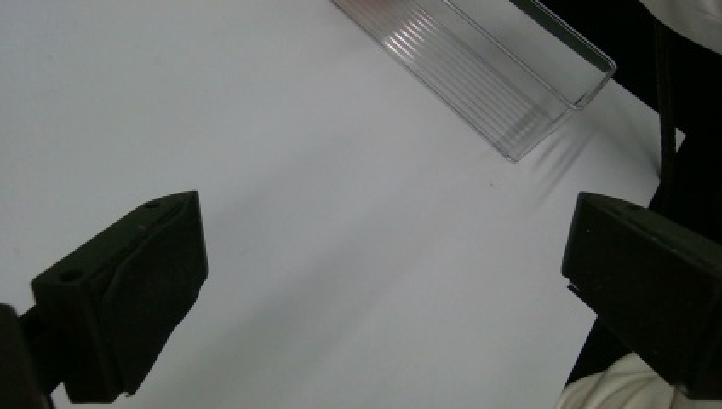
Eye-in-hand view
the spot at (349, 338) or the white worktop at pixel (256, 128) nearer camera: the spot at (349, 338)
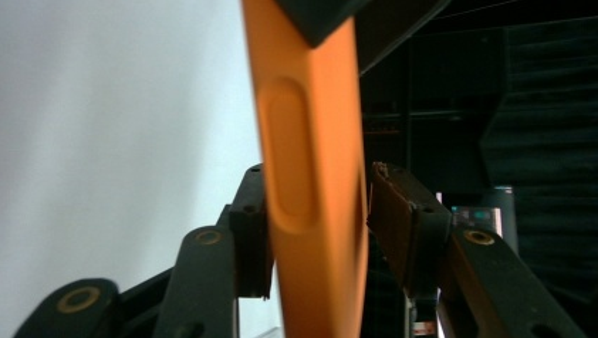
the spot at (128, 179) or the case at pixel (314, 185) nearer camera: the case at pixel (314, 185)
